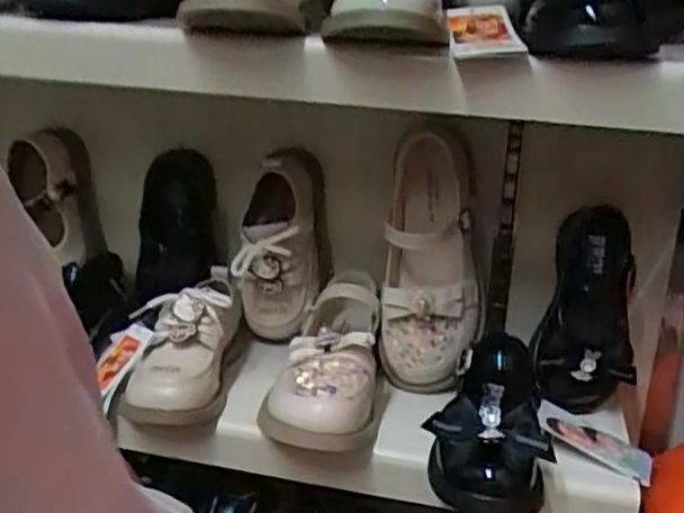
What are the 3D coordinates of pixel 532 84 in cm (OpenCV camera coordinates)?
(12.0, -10.8, 45.8)

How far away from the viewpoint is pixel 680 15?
0.53m

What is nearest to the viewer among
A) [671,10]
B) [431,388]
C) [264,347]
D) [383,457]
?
[671,10]

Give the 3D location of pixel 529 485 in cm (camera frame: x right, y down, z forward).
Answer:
(12.5, 15.3, 48.7)

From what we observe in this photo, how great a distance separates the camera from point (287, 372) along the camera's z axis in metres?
0.59

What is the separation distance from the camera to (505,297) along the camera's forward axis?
2.394 ft

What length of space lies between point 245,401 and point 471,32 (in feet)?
1.16

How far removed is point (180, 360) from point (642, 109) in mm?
397

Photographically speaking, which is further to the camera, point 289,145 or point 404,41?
point 289,145

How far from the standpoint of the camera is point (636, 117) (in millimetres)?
438

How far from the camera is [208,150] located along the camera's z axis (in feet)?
2.39

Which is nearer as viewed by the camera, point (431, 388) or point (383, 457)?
point (383, 457)

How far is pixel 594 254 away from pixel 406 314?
0.541 feet

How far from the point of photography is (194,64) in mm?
519

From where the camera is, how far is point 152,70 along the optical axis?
1.717 ft

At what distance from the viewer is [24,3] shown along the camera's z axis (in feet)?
1.87

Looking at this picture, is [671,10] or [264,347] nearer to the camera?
[671,10]

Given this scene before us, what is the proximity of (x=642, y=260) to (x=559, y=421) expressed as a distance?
18.2 centimetres

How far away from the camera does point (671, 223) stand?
2.035ft

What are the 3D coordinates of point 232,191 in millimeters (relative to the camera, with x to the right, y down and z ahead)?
(-113, -67, 754)

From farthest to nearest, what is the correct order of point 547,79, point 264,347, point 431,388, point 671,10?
point 264,347
point 431,388
point 671,10
point 547,79

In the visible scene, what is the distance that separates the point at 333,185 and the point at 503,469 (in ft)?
1.30

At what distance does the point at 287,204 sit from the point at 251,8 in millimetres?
277
